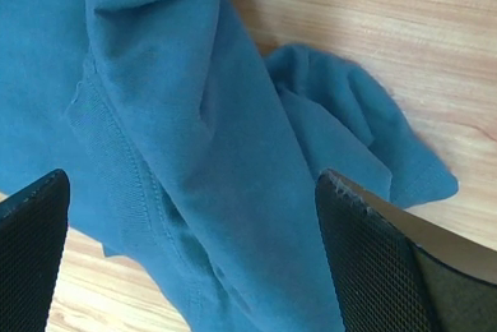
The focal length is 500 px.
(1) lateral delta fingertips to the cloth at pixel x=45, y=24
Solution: Close to 7 cm to the left.
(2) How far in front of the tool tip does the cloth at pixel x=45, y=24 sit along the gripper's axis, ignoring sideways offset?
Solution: The cloth at pixel x=45, y=24 is 11 cm ahead.
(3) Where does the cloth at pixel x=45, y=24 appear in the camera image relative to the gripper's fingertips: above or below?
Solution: The cloth at pixel x=45, y=24 appears above the gripper's fingertips in the camera image.
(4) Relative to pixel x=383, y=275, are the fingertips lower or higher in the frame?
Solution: The fingertips are higher in the frame.
